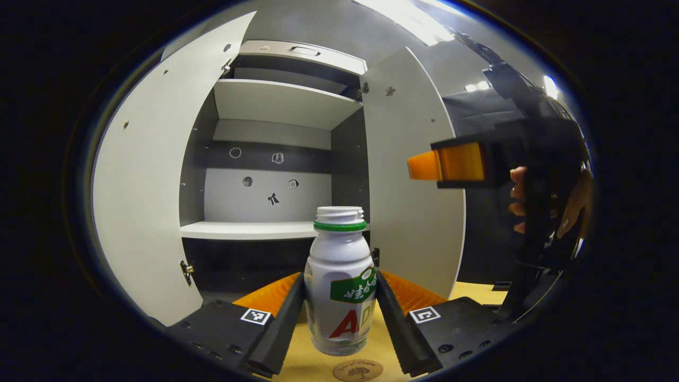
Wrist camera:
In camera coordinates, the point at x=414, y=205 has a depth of 328 mm.
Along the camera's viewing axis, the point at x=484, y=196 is 670 mm out.
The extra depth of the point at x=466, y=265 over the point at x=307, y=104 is 208 mm.
